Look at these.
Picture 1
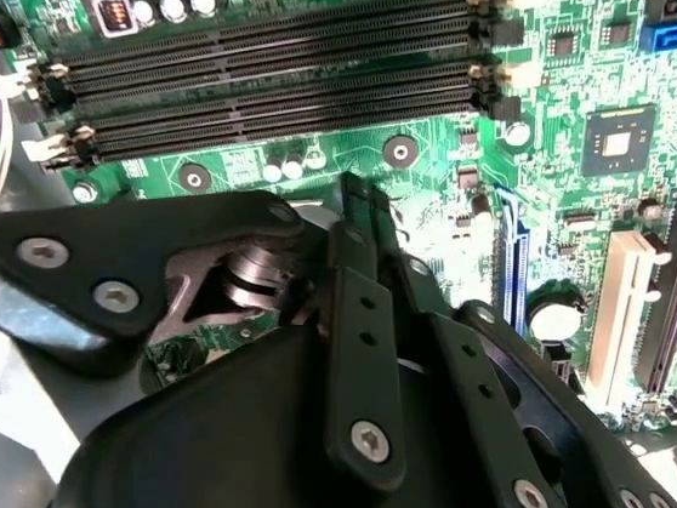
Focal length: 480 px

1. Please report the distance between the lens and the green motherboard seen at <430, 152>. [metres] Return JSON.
{"result_m": 0.164}
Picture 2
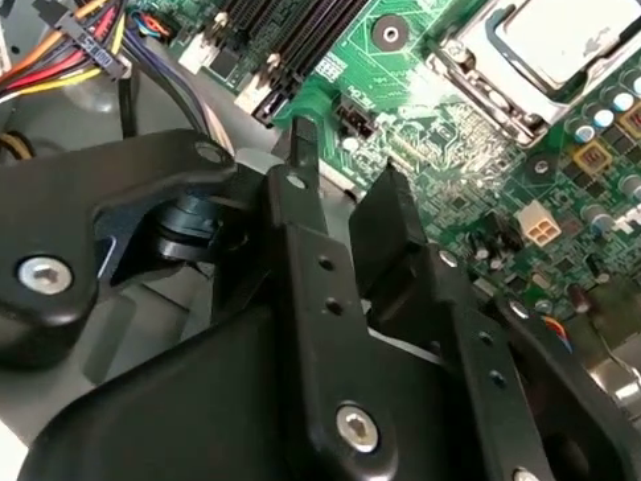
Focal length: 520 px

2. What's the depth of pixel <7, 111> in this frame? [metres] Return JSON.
{"result_m": 0.192}
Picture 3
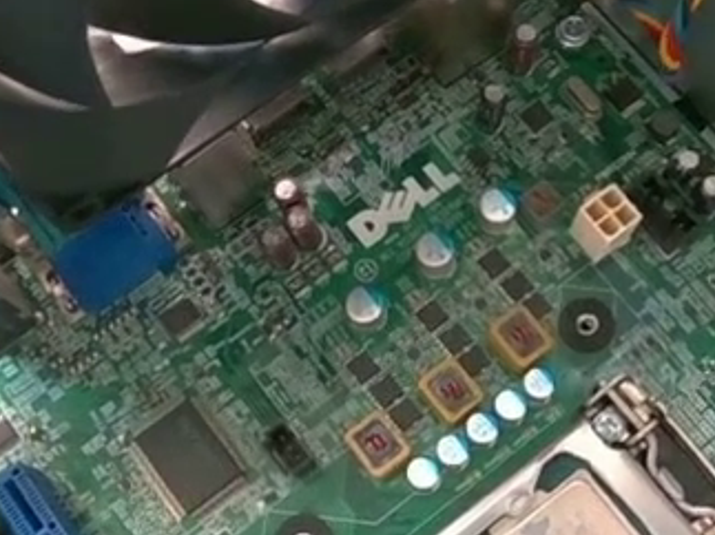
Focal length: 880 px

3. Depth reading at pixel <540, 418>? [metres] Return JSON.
{"result_m": 0.172}
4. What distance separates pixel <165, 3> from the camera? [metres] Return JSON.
{"result_m": 0.132}
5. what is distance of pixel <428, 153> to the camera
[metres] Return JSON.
{"result_m": 0.194}
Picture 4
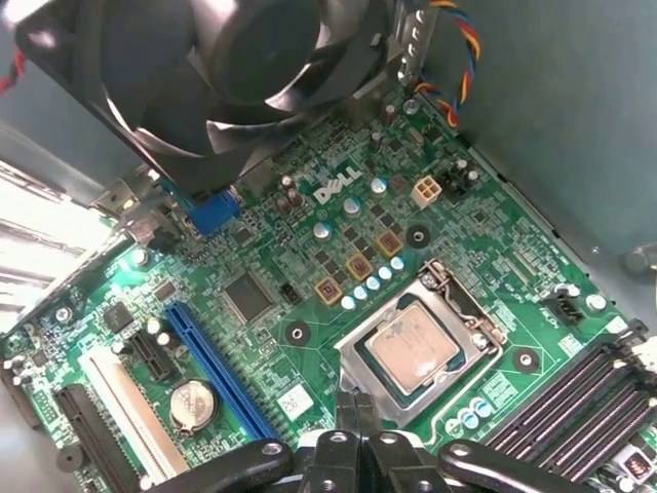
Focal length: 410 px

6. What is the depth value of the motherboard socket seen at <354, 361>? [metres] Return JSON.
{"result_m": 0.176}
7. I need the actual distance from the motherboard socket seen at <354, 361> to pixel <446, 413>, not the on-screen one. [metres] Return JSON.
{"result_m": 0.046}
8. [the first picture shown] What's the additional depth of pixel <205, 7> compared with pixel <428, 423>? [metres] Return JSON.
{"result_m": 0.049}
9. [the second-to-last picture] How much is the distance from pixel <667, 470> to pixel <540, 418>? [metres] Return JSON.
{"result_m": 0.027}
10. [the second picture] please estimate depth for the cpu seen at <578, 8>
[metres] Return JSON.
{"result_m": 0.152}
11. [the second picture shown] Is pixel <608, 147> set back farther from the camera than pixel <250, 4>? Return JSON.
{"result": true}
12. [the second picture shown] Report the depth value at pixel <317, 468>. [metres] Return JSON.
{"result_m": 0.061}
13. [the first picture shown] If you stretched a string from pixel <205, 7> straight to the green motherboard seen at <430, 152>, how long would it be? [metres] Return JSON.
{"result_m": 0.083}
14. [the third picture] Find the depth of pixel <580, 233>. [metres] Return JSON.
{"result_m": 0.181}
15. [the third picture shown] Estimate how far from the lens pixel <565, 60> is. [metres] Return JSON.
{"result_m": 0.200}
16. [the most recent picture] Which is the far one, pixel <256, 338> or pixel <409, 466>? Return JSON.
{"result": "pixel <256, 338>"}
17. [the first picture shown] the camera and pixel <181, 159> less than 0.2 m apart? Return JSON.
{"result": true}
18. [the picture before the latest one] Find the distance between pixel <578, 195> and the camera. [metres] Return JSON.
{"result_m": 0.189}
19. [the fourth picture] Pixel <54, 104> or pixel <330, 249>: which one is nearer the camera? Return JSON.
{"result": "pixel <54, 104>"}
